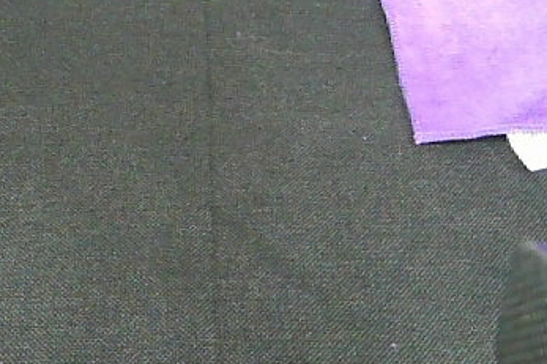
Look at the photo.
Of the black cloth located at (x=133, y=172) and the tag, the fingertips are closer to the black cloth.
